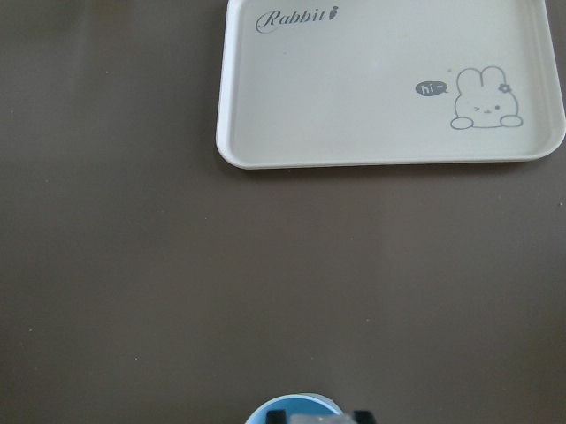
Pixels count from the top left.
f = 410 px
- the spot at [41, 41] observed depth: 488mm
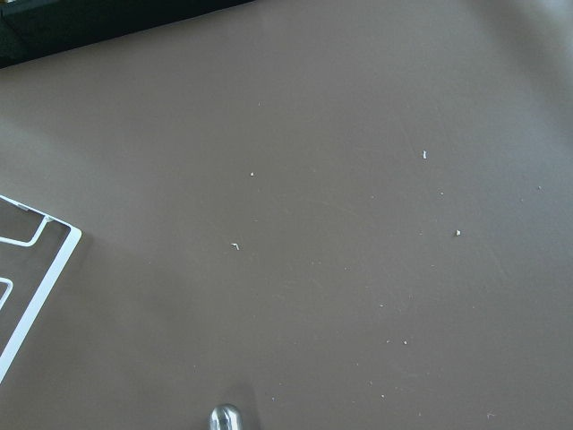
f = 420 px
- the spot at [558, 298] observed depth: 314mm
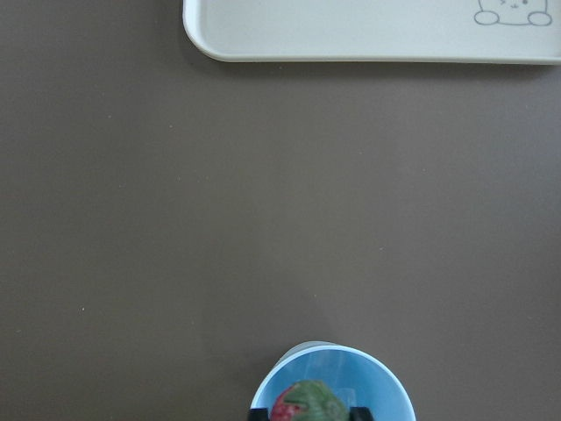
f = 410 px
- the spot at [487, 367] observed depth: 267mm
